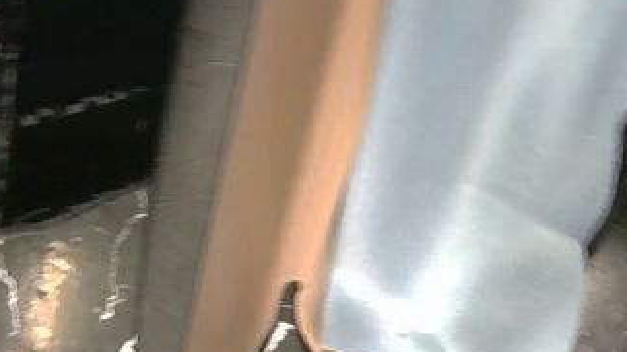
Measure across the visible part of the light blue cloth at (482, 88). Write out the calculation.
True size ≈ 5.8 cm
Edge pixels: (379, 62), (622, 125)
Size in the image = sqrt((622 - 379)^2 + (125 - 62)^2) = 251 px
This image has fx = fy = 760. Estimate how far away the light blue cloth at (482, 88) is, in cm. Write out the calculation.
Distance = focal length * true size / size in the image = 760 * 5.8 / 251 = 17.6 cm
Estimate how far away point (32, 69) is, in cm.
12.1
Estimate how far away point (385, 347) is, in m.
0.200
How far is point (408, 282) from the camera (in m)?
0.196
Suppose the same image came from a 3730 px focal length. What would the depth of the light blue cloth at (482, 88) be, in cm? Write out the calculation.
Distance = focal length * true size / size in the image = 3730 * 5.8 / 251 = 86.2 cm
